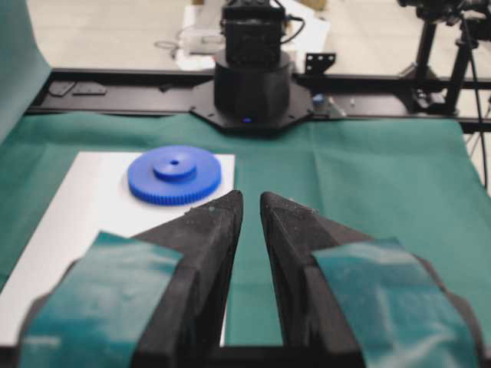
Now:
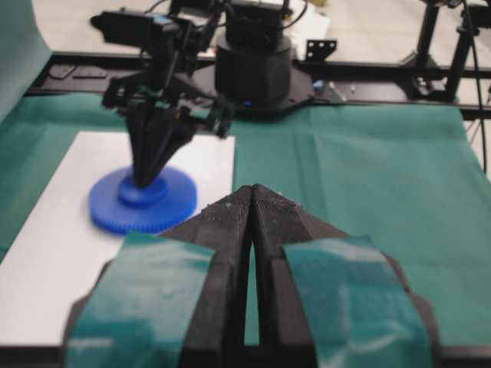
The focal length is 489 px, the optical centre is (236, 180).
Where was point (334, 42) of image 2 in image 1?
[333, 55]
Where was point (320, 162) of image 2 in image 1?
[320, 180]
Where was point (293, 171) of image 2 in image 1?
[293, 189]
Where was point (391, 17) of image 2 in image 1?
[391, 22]
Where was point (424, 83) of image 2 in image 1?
[424, 96]
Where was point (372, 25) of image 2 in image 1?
[372, 30]
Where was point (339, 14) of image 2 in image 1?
[339, 20]
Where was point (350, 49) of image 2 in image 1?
[349, 57]
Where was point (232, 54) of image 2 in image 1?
[232, 72]
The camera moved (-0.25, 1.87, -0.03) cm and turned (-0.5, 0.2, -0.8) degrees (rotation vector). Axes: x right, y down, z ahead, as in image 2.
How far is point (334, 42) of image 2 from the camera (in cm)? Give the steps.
In image 1: (333, 55)
Lens distortion: small
Without the rotation = (333, 55) rotated by (0.5, -0.2, 0.8) degrees = (333, 52)
Shift in y = 52 − 42 = 10 px
Pixels from centre = 52 − 180 = -128 px
Depth = (focal length × move down − pixels from centre × move ahead) ÷ shift = (489 × 1.87 − (-128) × (-0.03)) ÷ 10 = (914.43 − 3.84) ÷ 10 = 910.59 ÷ 10 = 91.1 cm
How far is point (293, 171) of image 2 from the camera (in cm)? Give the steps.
In image 1: (293, 189)
Lens distortion: small
Without the rotation = (293, 189) rotated by (0.5, -0.2, 0.8) degrees = (291, 186)
Shift in y = 186 − 171 = 15 px
Pixels from centre = 186 − 180 = 6 px
Depth = (focal length × move down − pixels from centre × move ahead) ÷ shift = (489 × 1.87 − 6 × (-0.03)) ÷ 15 = (914.43 − (-0.18)) ÷ 15 = 914.61 ÷ 15 = 61.0 cm
